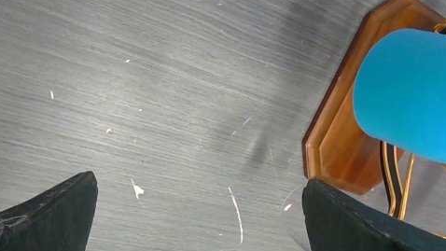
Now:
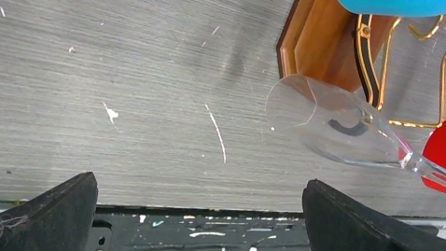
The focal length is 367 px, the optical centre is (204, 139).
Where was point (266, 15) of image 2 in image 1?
[296, 109]
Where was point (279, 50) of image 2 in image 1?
[305, 145]
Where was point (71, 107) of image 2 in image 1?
[101, 182]
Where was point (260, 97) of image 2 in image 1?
[283, 184]
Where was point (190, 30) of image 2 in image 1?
[222, 119]
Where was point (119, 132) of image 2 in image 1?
[143, 207]
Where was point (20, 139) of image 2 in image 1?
hidden
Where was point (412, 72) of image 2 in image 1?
[440, 169]
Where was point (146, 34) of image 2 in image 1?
[179, 121]
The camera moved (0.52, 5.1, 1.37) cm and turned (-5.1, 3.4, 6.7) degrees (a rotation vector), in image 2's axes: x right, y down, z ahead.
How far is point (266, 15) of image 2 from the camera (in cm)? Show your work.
Same point in image 1: (296, 109)
Lens distortion: small
Without the rotation = (296, 109) rotated by (5.1, -3.4, -6.7) degrees = (268, 67)
Shift in y = 67 - 15 = 52 px
Pixels from centre = 67 - 139 = -72 px
Depth = (focal length × move down - pixels from centre × move ahead) / shift = (367 × 5.1 - (-72) × 1.37) / 52 = (1871.7 - (-98.64)) / 52 = 1970.34 / 52 = 37.9 cm
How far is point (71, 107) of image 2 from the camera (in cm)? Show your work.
Same point in image 1: (101, 182)
Lens distortion: small
Without the rotation = (101, 182) rotated by (5.1, -3.4, -6.7) degrees = (82, 163)
Shift in y = 163 - 107 = 56 px
Pixels from centre = 163 - 139 = 24 px
Depth = (focal length × move down - pixels from centre × move ahead) / shift = (367 × 5.1 - 24 × 1.37) / 56 = (1871.7 - 32.88) / 56 = 1838.82 / 56 = 32.8 cm
